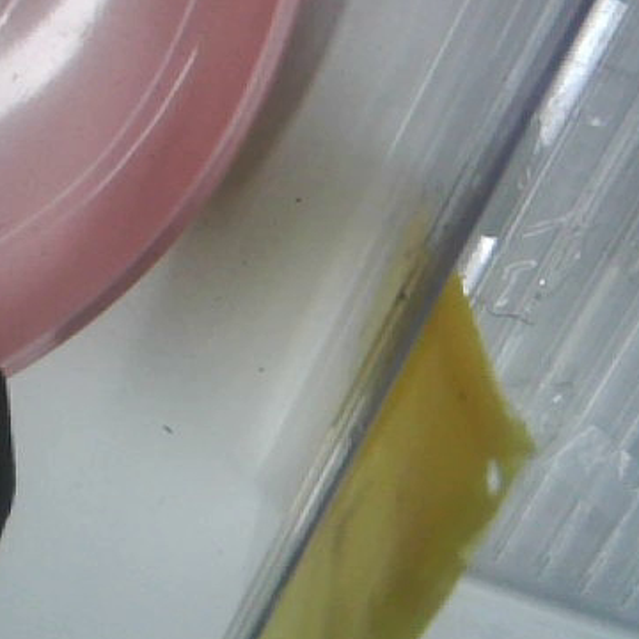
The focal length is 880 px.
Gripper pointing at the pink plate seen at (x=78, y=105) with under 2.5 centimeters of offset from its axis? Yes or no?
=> no
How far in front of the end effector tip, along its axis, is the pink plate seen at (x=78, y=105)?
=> 52 millimeters forward.
